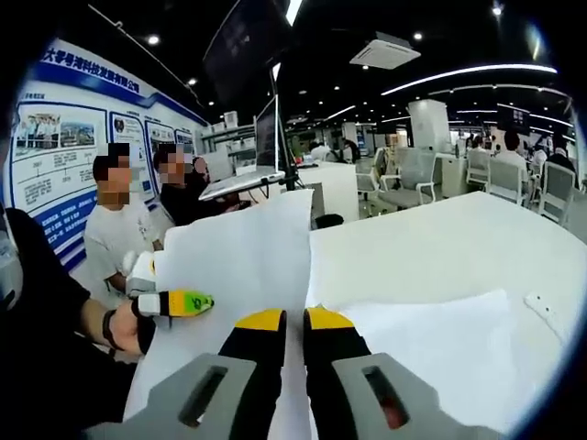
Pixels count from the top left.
70 cm: is the table near (x=440, y=243) farther than that from the camera? Return JSON.
Answer:
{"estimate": false}
quick q: point (x=148, y=310) farther from cam than point (x=159, y=107)? Return JSON.
Answer:
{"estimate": false}
Say the depth of point (x=416, y=102). Give it in centimetres. Return JSON.
Answer:
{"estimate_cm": 435}
